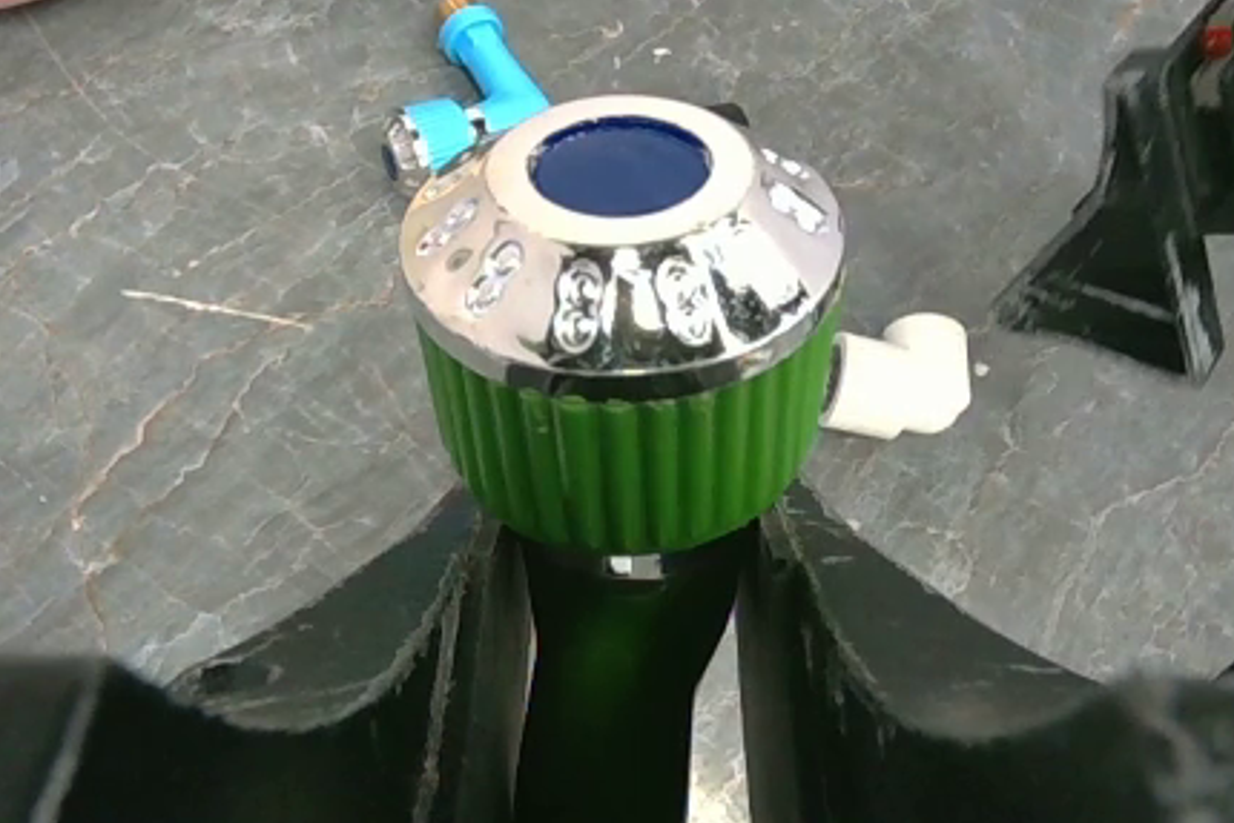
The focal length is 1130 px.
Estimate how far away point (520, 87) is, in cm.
45.8
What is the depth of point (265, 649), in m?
0.081
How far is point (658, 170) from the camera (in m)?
0.094
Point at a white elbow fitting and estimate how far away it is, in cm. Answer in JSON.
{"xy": [905, 382], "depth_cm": 43.3}
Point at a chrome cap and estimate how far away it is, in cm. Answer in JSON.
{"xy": [618, 248], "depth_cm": 8.7}
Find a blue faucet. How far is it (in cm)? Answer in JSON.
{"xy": [434, 133], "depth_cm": 42.5}
